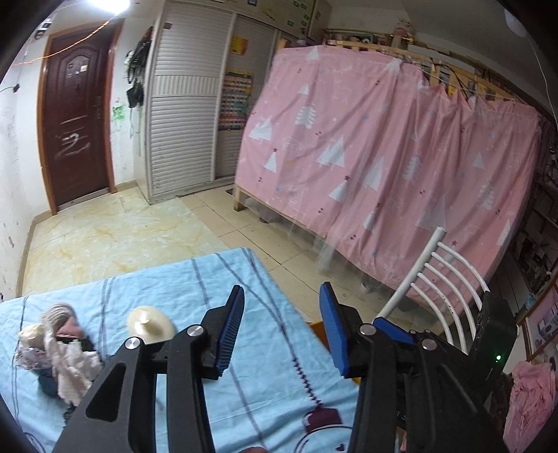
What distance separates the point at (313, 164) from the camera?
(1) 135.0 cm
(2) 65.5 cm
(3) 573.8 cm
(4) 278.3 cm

1

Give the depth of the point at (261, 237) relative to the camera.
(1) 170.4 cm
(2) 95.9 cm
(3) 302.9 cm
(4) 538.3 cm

1

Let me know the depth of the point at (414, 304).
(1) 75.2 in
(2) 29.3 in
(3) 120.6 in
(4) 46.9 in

4

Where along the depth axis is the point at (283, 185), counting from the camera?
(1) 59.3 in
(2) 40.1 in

1

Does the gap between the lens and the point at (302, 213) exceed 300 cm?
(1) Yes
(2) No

2

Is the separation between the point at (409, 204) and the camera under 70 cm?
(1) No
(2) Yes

1

